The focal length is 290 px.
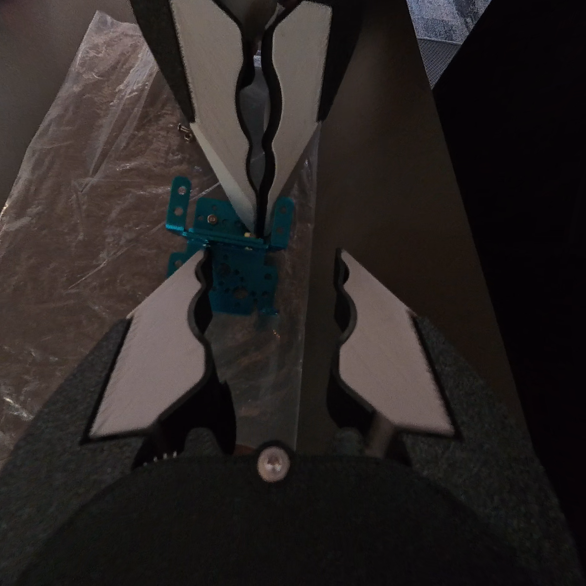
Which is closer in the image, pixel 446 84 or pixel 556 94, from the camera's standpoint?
pixel 556 94

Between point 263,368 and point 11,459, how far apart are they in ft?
0.350

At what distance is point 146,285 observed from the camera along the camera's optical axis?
0.501 feet

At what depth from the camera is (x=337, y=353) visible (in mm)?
80

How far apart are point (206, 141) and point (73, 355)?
0.400 feet

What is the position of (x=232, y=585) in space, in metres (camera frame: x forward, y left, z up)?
(0.041, 0.008, -0.040)

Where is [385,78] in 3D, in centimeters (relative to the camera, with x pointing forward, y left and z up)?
(22.4, -7.2, 17.1)

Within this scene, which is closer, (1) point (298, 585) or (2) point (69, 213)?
(1) point (298, 585)

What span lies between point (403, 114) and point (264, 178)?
144 mm

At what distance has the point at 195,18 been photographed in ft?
0.327

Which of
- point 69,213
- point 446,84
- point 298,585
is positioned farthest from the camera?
point 446,84

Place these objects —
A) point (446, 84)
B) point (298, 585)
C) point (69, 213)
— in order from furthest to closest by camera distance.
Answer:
point (446, 84) > point (69, 213) > point (298, 585)

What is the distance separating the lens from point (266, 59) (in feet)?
0.379

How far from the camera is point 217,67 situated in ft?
0.357

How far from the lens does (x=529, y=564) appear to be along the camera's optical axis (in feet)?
0.158

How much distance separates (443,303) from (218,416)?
14.6 cm

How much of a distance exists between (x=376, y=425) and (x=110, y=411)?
60 millimetres

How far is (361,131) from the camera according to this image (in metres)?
0.206

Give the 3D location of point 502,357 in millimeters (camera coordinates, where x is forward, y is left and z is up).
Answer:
(180, -123, -38)

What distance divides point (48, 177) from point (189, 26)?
0.124 meters

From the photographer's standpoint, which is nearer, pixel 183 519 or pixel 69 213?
pixel 183 519

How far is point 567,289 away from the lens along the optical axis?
162 millimetres

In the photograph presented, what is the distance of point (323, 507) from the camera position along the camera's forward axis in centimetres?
4.8
